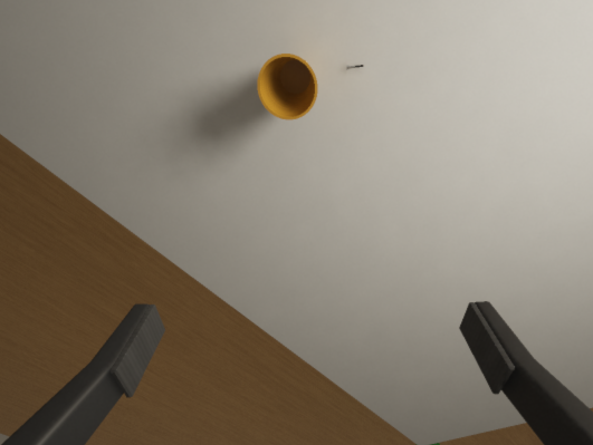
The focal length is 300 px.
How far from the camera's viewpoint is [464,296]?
23.66 inches

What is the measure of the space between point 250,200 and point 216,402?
2404mm

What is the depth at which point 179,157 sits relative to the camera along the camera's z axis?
19.49 inches

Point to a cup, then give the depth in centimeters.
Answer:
[287,86], 41.5 centimeters

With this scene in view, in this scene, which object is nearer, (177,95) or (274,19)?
(274,19)

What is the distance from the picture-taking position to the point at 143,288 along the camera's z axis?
5.517 feet

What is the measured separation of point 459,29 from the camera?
0.36m

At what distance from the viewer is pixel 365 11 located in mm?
364

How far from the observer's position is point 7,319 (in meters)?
1.96

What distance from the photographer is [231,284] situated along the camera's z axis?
2.119 ft

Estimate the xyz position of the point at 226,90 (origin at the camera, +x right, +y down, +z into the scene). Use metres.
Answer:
(-0.099, -0.186, 0.431)

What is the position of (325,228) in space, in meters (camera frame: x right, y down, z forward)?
(0.054, 0.011, 0.542)

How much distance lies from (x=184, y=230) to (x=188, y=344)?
64.70 inches

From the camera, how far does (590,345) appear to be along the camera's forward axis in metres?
0.65

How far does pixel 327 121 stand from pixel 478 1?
0.728 feet

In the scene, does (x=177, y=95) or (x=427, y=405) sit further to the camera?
(x=427, y=405)

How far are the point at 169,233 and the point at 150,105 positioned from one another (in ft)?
0.77

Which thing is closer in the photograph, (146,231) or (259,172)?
(259,172)
